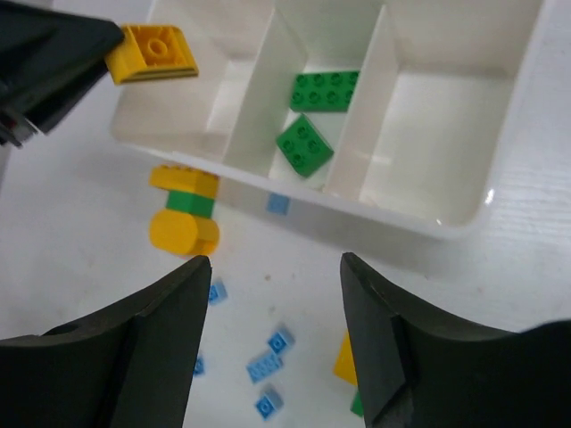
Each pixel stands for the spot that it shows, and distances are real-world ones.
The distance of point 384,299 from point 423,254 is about 171 millimeters.
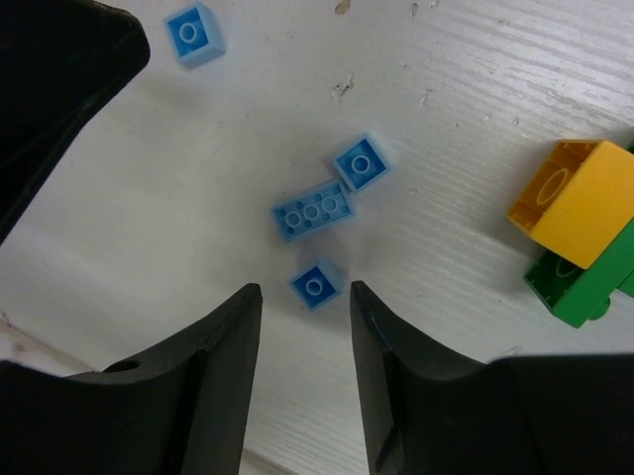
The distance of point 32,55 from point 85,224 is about 122 millimeters.
